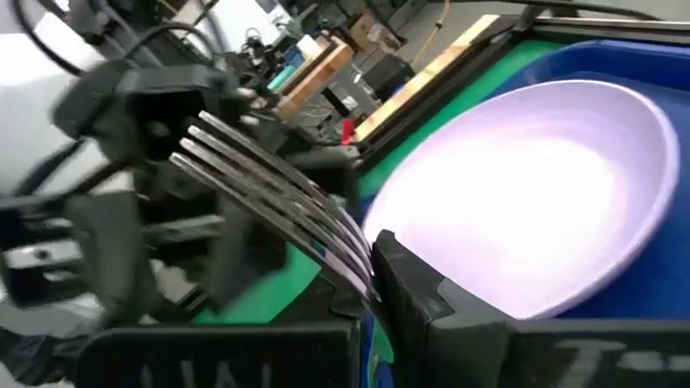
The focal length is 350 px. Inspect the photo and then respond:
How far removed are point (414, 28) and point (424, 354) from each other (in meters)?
4.105

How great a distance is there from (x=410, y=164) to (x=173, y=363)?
37.7 cm

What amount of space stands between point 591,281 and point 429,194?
19.9cm

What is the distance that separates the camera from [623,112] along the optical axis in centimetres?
24.7

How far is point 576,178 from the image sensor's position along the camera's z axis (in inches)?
10.40

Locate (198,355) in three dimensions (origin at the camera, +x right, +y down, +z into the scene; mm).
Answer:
(-14, 16, 34)

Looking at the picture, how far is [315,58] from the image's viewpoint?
1636mm

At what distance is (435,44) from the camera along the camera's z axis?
9.921ft

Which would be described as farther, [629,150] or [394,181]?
[394,181]

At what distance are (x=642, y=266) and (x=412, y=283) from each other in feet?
0.673

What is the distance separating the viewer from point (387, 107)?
625mm

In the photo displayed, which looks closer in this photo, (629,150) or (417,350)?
(417,350)

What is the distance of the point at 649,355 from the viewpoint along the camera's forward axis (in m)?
0.035

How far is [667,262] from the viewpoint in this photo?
19.3 centimetres

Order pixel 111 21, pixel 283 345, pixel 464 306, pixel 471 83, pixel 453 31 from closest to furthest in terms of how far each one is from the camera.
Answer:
pixel 283 345 < pixel 464 306 < pixel 111 21 < pixel 471 83 < pixel 453 31

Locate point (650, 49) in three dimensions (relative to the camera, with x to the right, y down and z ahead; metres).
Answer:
(0.245, -0.113, 0.277)

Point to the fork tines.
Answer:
(283, 203)

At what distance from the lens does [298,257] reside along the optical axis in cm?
50.3
